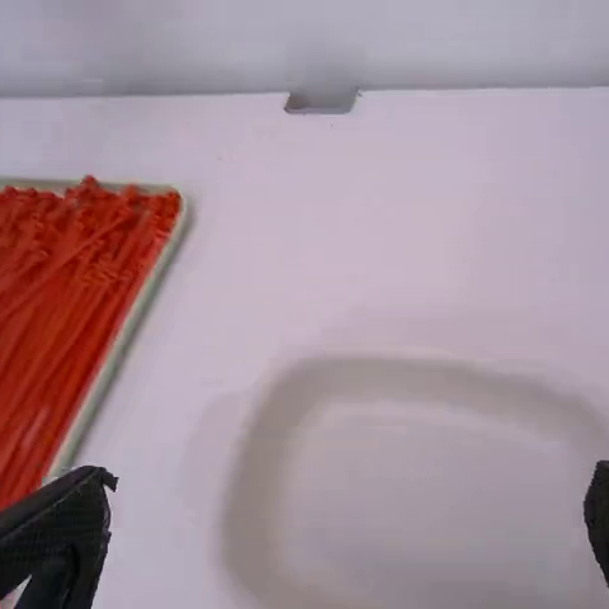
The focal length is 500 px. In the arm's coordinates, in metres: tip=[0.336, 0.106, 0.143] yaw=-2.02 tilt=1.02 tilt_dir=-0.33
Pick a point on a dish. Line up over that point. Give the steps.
Dish: at (423, 470)
Where the gripper would land: (423, 570)
Offset right in the image ≈ 0.003 m
Offset up in the image ≈ 0.048 m
Image right, in the arm's axes = (cos(yaw), sin(yaw)) = (cos(-2.02), sin(-2.02)) = (-0.434, -0.901)
Image up, in the arm's axes = (-sin(yaw), cos(yaw)) = (0.901, -0.434)
Move = offset right · image right + offset up · image up = 0.003 · (-0.434, -0.901) + 0.048 · (0.901, -0.434) = (0.042, -0.024) m
New position = tip + move = (0.336, 0.106) + (0.042, -0.024) = (0.378, 0.082) m
Distance to move = √(0.042² + (-0.024)²) = 0.048 m
Lined up before moving (within 0.02 m)? 0.048 ≥ 0.02, so no
